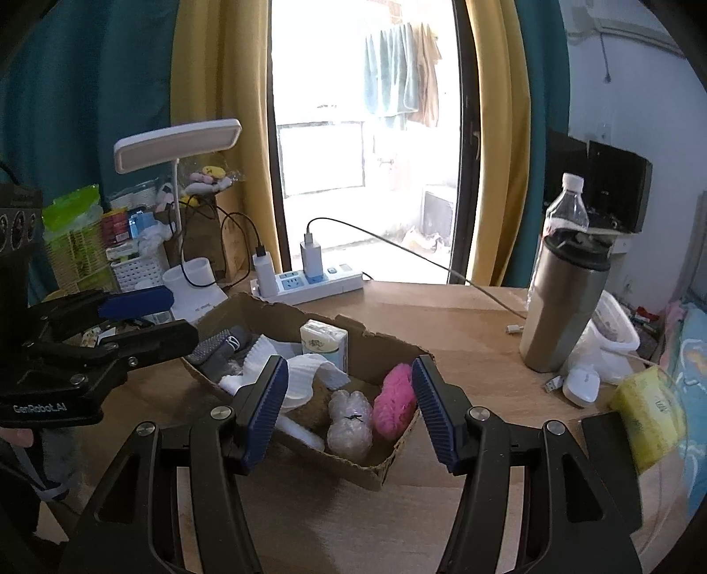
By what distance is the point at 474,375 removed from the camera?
28.9 centimetres

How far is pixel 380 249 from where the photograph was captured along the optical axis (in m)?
2.191

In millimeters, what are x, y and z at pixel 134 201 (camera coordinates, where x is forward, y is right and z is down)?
(484, -520, -212)

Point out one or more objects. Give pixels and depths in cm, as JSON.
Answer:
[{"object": "torn cardboard box", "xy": [389, 463], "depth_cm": 15.6}]

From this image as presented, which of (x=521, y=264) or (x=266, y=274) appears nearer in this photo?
(x=266, y=274)

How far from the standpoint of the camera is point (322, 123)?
5.411 ft

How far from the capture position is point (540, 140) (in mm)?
694

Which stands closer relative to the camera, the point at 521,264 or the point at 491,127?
the point at 491,127

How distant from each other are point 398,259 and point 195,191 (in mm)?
1753

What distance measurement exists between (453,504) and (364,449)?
0.098 metres

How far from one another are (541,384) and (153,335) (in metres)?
0.374

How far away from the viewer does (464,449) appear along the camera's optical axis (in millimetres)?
66

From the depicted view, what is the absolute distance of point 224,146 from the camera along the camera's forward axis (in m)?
0.280

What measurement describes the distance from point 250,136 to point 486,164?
0.716 meters

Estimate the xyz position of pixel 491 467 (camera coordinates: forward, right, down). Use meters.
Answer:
(0.053, 0.037, 0.047)

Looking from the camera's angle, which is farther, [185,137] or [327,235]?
[327,235]

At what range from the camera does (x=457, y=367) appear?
0.304 metres

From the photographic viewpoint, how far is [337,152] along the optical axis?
176.9cm
